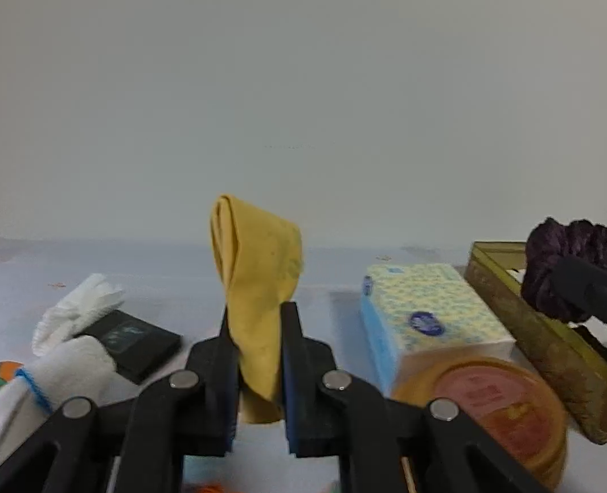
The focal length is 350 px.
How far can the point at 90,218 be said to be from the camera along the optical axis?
1.383ft

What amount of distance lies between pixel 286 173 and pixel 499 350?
1.068 ft

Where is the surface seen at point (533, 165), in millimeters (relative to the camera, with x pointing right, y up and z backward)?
(397, 127, -488)

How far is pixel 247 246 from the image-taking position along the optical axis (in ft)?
0.364

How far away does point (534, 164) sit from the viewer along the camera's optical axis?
1.599ft

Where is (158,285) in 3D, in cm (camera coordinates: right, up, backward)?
(-15.3, -4.3, -34.8)

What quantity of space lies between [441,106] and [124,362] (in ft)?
1.546

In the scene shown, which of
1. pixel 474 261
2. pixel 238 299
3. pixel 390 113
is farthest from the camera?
pixel 390 113

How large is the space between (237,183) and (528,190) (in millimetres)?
483

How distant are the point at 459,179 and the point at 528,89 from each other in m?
0.201

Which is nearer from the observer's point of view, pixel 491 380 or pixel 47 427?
pixel 47 427

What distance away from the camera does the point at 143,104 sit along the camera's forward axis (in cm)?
37.3

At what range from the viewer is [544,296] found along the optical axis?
0.137m

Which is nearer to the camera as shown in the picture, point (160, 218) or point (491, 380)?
point (491, 380)

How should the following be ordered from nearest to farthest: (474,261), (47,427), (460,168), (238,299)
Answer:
(47,427), (238,299), (474,261), (460,168)

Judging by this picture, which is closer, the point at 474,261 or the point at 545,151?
the point at 474,261

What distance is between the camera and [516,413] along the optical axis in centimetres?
14.7

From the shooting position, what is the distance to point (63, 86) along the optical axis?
341 millimetres

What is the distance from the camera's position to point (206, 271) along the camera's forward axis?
0.390m

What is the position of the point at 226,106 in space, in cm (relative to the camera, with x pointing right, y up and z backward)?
(-9.1, 17.1, -39.2)

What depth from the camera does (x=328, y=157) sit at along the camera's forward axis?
17.24 inches

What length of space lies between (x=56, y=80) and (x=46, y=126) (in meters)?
0.065
